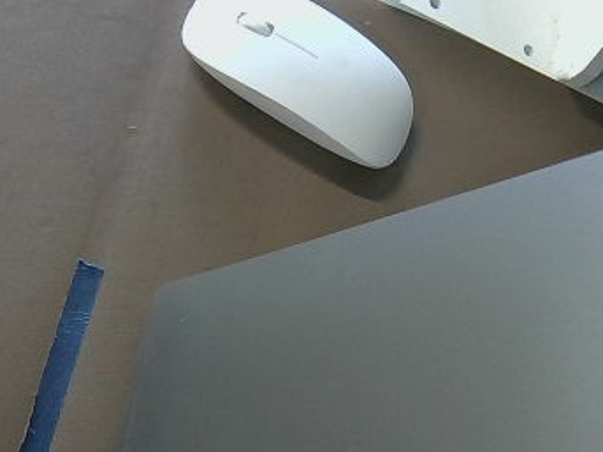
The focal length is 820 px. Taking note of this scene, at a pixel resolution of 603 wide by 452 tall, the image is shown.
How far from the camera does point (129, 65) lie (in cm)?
35.6

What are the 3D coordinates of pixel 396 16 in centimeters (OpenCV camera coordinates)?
(4.9, -10.6, 42.1)

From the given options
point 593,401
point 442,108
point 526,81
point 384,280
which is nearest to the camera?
point 593,401

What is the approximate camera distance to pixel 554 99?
0.448 metres

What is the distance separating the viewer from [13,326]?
0.997ft

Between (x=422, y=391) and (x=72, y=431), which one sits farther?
(x=72, y=431)

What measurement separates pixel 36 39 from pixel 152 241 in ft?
0.306

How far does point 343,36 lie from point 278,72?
40mm

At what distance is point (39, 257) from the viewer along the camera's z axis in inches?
12.42

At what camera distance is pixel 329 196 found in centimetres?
37.2

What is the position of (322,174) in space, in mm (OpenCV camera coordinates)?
(10, -23, 374)

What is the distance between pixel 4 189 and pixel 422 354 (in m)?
0.195

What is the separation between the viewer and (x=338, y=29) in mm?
375

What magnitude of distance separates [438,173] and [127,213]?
153mm

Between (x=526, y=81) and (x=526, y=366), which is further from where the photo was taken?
(x=526, y=81)

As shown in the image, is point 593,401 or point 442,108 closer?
point 593,401

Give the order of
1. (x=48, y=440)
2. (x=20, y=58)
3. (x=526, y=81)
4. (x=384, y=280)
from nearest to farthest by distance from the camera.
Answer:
(x=384, y=280) → (x=48, y=440) → (x=20, y=58) → (x=526, y=81)

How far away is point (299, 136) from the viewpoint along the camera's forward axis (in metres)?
0.376

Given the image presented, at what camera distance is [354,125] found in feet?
1.207

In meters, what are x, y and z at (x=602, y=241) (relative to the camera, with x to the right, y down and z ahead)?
(0.061, 0.003, 0.162)

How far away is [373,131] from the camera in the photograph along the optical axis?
374 millimetres

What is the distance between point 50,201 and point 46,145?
0.023 m

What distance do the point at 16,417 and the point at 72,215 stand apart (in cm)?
7.9
